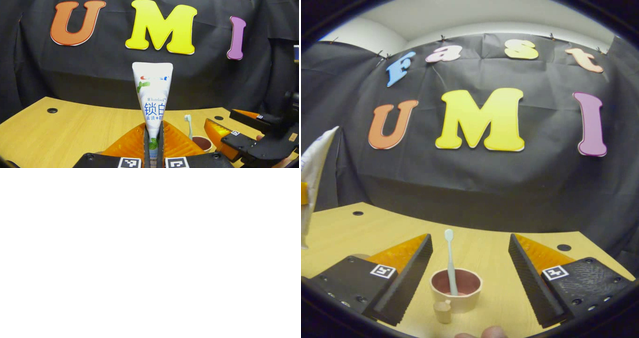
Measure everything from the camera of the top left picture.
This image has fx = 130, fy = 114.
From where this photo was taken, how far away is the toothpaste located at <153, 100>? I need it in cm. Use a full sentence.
Relative to the camera, the toothpaste located at <153, 100> sits at a depth of 13.4 centimetres.
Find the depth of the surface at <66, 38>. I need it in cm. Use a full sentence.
Measured from the camera, the surface at <66, 38> is 50.6 centimetres away.
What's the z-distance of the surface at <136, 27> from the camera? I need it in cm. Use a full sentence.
Relative to the camera, the surface at <136, 27> sits at a depth of 54.6 centimetres.
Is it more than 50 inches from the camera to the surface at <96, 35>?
No.
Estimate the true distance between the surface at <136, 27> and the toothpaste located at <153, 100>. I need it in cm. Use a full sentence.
The estimated distance from the toothpaste located at <153, 100> to the surface at <136, 27> is 52.3 centimetres.
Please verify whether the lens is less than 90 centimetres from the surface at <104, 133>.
Yes.
